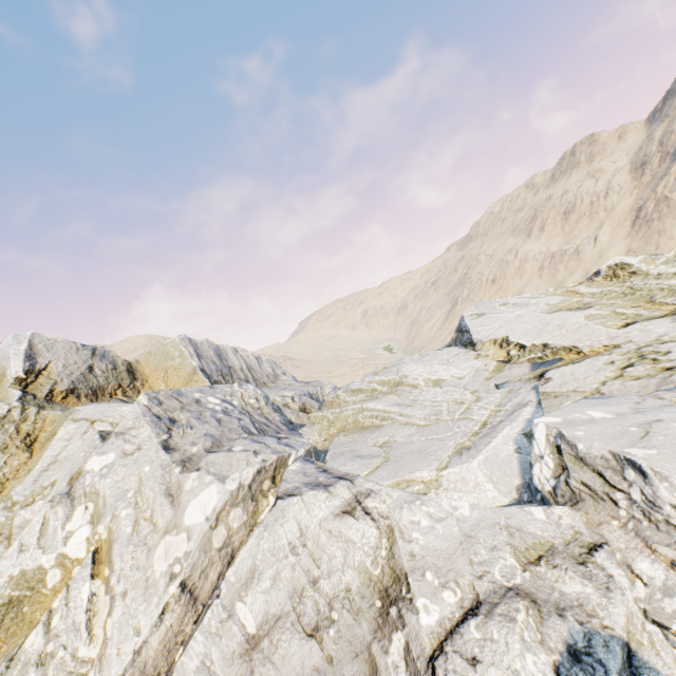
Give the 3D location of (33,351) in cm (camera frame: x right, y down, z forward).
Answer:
(-1292, 56, 1433)

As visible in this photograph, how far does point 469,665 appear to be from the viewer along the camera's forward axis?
363cm

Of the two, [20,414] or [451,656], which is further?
[20,414]

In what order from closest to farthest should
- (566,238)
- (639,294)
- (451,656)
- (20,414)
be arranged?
(451,656) → (639,294) → (20,414) → (566,238)

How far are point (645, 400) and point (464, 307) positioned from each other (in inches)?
2833

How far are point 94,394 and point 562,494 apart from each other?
59.1 ft

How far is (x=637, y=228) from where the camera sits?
156ft

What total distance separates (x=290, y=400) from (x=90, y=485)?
32.7 ft

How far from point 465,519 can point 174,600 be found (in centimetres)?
485

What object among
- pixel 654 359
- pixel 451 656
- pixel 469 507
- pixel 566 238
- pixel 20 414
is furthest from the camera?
pixel 566 238

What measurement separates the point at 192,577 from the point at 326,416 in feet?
33.8

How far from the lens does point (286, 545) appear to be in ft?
17.9

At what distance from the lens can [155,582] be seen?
5594 mm

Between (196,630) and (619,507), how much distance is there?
6290 millimetres

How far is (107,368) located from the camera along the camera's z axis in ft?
54.9

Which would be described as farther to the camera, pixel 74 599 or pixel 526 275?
pixel 526 275

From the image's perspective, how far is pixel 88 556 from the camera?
20.4ft

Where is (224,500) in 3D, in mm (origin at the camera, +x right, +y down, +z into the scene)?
(-2139, 3054, 6367)

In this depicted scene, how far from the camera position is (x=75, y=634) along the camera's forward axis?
5.38m

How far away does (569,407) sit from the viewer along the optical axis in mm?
6168

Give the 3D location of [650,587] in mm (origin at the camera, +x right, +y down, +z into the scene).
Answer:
(3892, 3115, 4215)

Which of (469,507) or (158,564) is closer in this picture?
(469,507)

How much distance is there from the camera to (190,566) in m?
5.66
